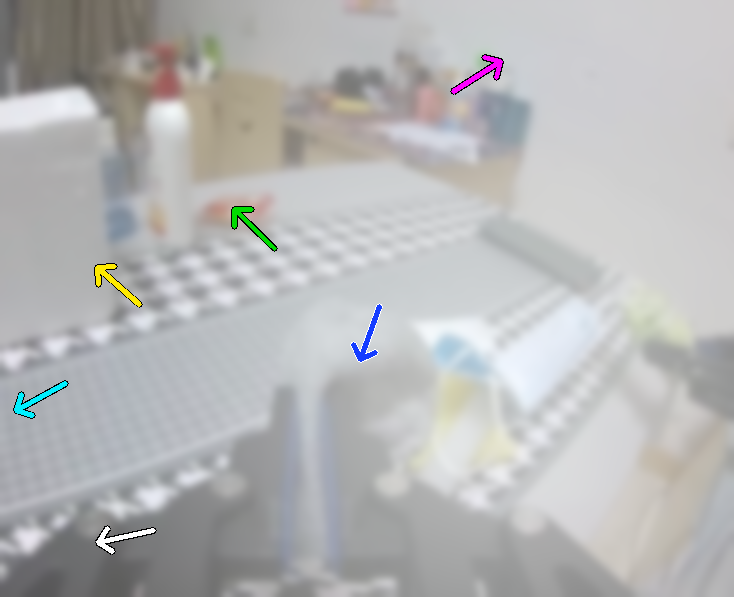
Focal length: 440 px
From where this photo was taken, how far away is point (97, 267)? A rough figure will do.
roughly 27 cm
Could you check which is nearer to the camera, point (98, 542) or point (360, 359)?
point (98, 542)
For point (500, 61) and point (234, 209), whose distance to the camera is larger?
point (500, 61)
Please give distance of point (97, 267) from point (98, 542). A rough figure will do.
roughly 26 cm
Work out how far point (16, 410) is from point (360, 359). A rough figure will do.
roughly 23 cm
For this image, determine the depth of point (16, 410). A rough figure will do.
roughly 21 cm
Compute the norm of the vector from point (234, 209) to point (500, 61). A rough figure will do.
roughly 113 cm
